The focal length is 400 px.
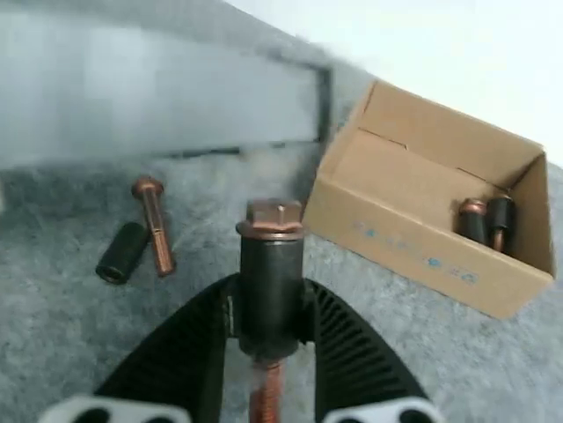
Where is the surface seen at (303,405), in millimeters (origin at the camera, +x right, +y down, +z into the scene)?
(6, 98, 201)

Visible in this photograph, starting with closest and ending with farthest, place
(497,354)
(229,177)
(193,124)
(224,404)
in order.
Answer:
(224,404)
(497,354)
(229,177)
(193,124)

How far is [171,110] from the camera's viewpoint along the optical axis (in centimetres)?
34.6

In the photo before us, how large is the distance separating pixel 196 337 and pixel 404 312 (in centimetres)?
18.7

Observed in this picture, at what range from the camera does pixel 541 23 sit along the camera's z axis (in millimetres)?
359

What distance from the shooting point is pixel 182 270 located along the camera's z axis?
9.46 inches

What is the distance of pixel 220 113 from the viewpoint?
0.36 meters

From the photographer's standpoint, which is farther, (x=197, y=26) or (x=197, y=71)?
(x=197, y=26)

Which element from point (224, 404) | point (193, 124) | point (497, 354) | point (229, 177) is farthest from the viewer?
point (193, 124)

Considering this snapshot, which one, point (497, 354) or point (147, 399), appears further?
point (497, 354)

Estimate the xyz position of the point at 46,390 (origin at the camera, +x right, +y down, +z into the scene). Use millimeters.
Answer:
(-114, 83, 183)

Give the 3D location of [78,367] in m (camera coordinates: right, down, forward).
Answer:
(-0.103, 0.076, 0.193)

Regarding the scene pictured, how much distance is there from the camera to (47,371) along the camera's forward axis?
18.9 centimetres

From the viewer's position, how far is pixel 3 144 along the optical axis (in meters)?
0.28

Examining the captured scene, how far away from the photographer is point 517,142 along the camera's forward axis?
33.1 centimetres

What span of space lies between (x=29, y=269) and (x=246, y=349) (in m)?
0.17

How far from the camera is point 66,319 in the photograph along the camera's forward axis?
20.7 cm

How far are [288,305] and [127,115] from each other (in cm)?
27.5

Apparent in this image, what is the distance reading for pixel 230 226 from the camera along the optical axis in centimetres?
27.1

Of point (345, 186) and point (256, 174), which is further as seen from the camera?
point (256, 174)

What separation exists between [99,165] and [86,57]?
15.5cm

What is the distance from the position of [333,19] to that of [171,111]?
0.23 m

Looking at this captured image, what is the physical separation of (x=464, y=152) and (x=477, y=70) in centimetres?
11.3
